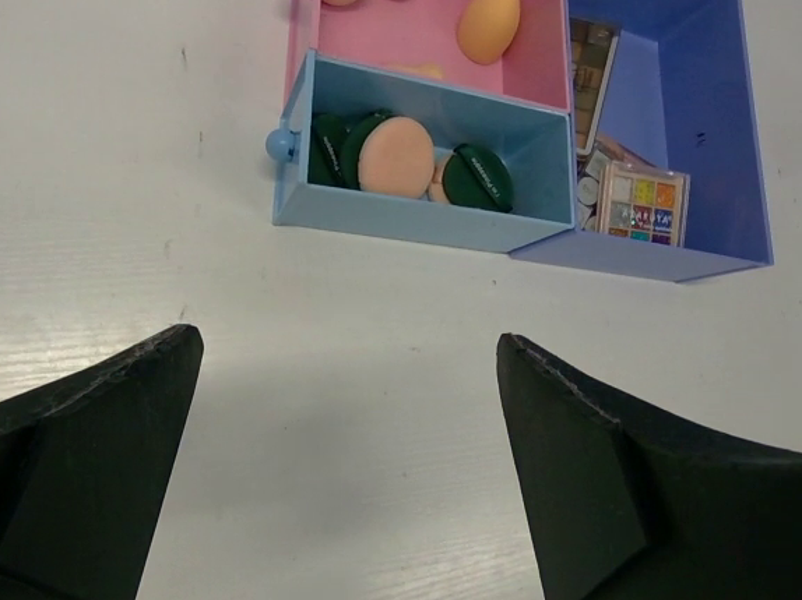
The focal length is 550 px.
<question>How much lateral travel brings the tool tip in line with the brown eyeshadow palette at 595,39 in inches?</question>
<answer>For the brown eyeshadow palette at 595,39: 7.1 inches to the right.</answer>
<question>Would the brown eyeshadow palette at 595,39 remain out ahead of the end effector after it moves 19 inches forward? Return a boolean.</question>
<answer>False</answer>
